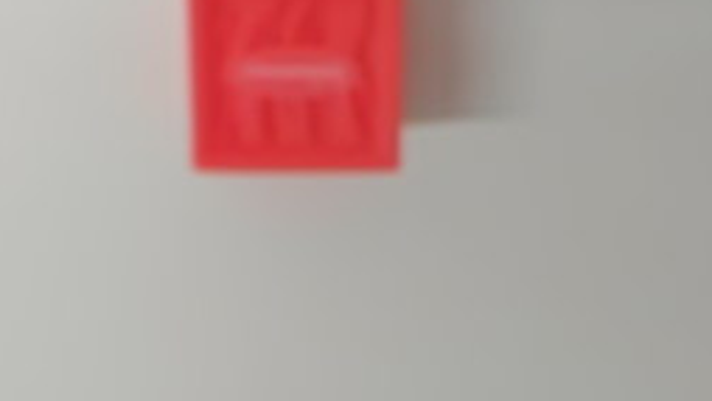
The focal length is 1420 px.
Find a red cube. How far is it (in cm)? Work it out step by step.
Position in the image: (292, 18)
Edge pixels: (192, 56), (402, 56)
Size in the image = 402 - 192 = 210 px
Actual size ≈ 5.3 cm
Distance from the camera = focal length × actual size / size in the image = 1420 × 5.3 / 210 = 35.8 cm
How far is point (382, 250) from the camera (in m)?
0.422
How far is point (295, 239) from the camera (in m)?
0.421
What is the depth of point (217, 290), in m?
0.426
